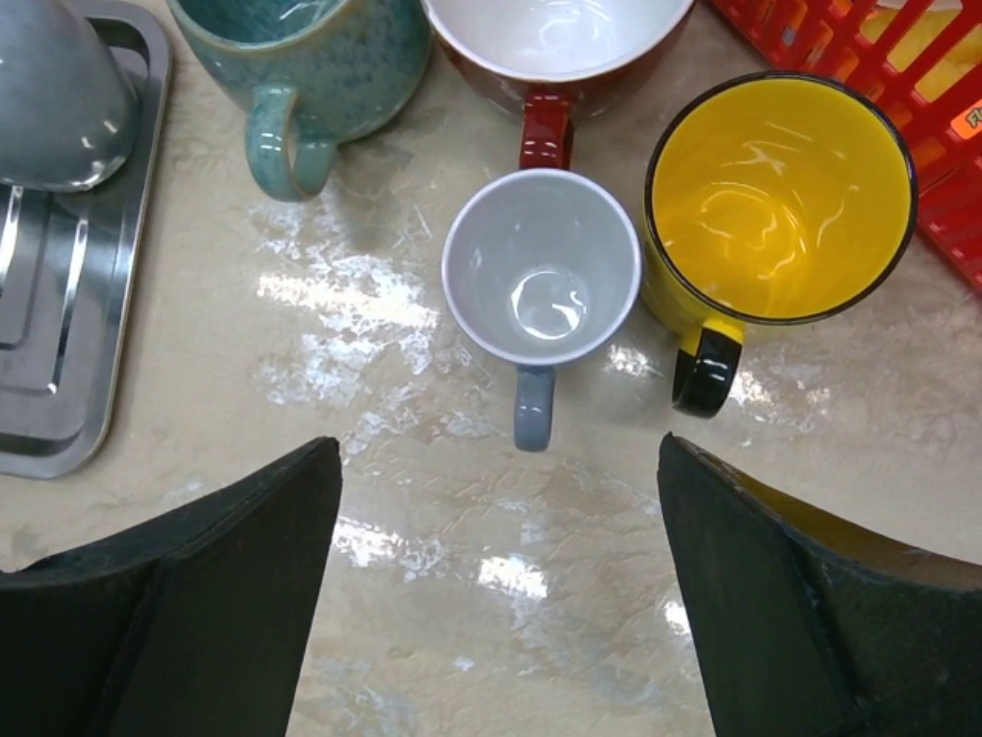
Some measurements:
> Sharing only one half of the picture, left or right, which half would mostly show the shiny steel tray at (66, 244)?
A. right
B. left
B
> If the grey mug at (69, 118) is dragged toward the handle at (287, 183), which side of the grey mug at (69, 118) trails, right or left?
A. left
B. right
A
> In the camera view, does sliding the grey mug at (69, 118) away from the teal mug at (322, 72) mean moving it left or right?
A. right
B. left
B
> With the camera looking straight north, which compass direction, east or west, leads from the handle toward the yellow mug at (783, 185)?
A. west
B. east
B
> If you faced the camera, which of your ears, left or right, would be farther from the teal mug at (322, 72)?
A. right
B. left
B
